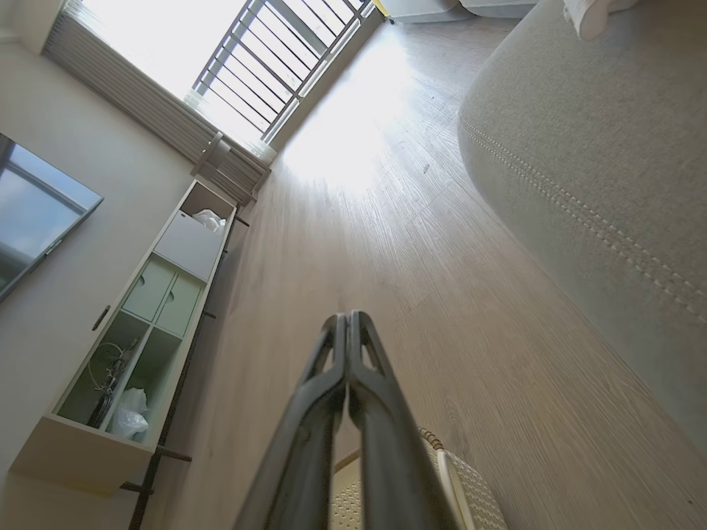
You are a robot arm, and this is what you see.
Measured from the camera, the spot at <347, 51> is 3209 mm away.
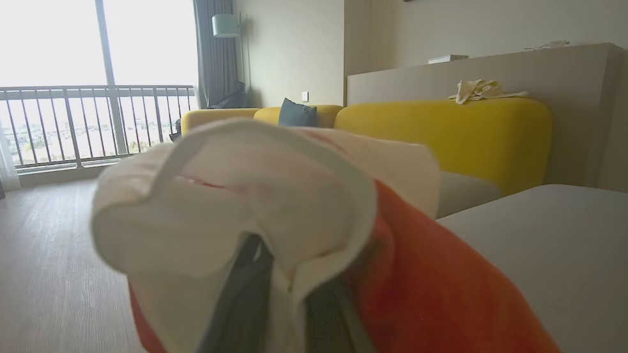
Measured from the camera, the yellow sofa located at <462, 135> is 1393 mm away.
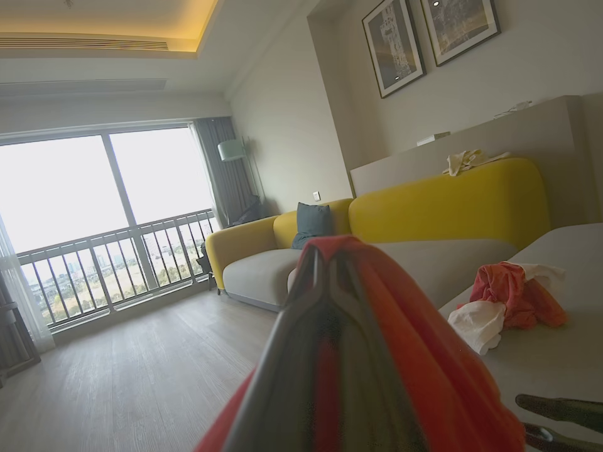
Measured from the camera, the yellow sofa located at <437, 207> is 1492 mm away.
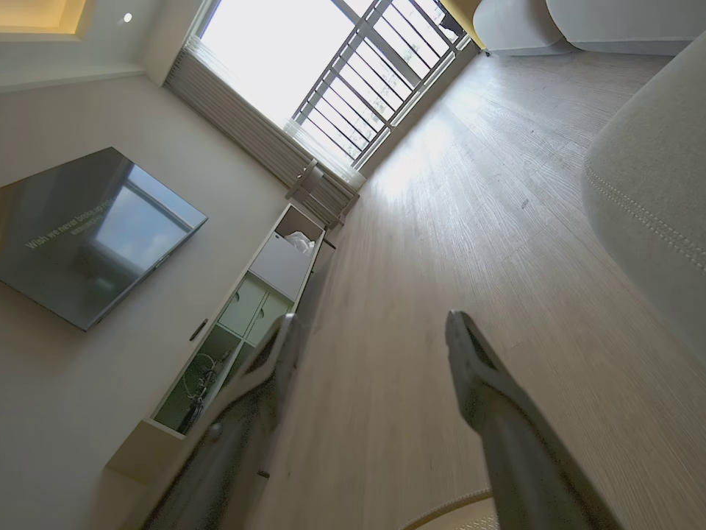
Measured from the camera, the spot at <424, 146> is 2532 mm away.
